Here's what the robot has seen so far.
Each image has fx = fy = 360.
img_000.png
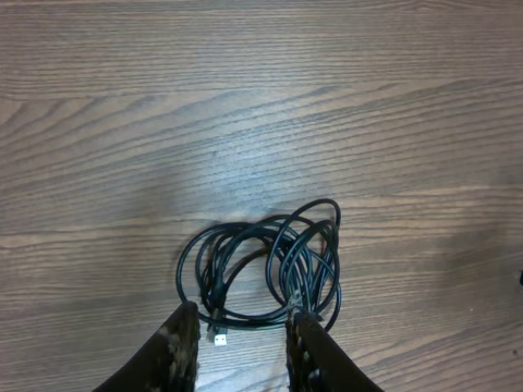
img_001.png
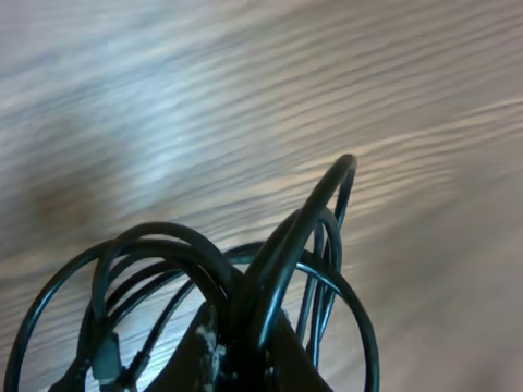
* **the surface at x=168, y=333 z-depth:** 23.7 cm.
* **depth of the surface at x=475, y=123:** 33.5 cm.
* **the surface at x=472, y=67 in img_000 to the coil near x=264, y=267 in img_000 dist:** 32.4 cm.
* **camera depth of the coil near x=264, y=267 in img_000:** 36.5 cm.
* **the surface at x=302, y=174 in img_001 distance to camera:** 26.7 cm.
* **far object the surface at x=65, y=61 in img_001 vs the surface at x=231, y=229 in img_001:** The surface at x=231, y=229 in img_001.
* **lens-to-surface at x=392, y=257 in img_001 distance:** 30.9 cm.
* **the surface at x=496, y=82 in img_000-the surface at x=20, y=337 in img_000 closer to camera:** The surface at x=20, y=337 in img_000.
